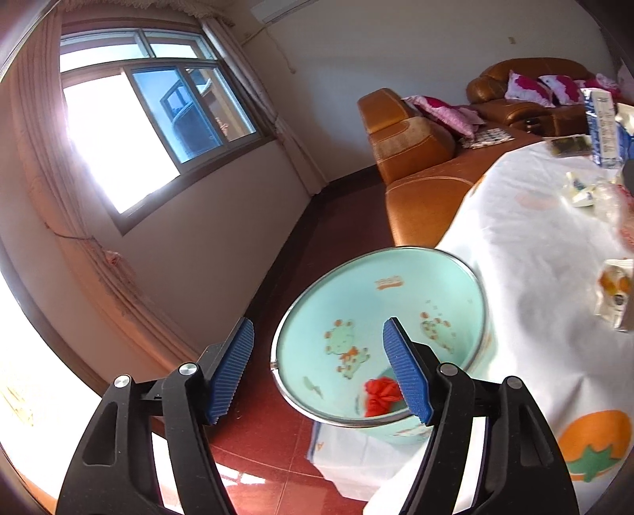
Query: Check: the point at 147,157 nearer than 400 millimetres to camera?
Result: No
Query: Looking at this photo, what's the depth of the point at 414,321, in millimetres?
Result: 348 millimetres, roughly.
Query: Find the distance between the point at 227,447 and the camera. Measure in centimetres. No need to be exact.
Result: Roughly 75 centimetres from the viewpoint.
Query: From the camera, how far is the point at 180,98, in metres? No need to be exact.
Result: 1.31 metres, roughly.
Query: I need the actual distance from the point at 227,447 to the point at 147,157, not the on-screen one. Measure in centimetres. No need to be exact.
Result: Somewhere around 149 centimetres.
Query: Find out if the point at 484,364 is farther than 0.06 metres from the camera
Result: Yes
